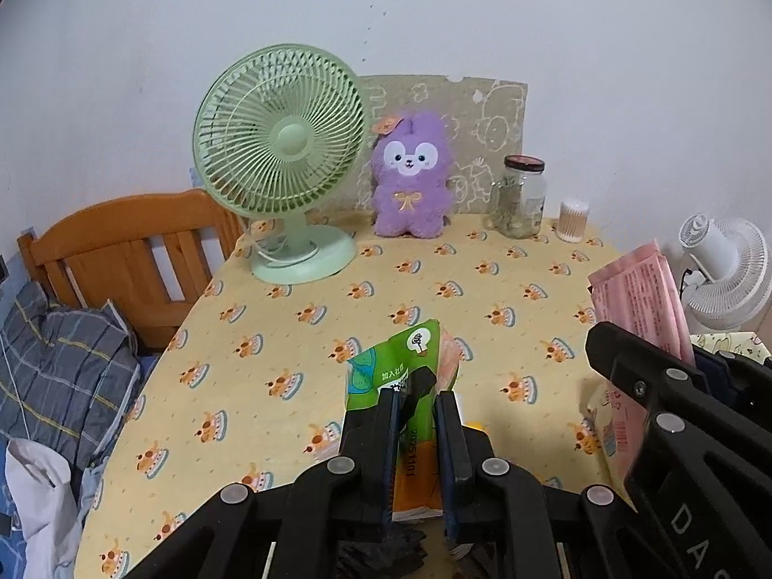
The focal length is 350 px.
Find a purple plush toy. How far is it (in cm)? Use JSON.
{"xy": [410, 160], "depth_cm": 52.9}
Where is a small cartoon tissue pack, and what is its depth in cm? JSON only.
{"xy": [426, 344], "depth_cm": 12.5}
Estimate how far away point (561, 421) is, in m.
0.285
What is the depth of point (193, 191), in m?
0.577
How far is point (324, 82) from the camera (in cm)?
31.6
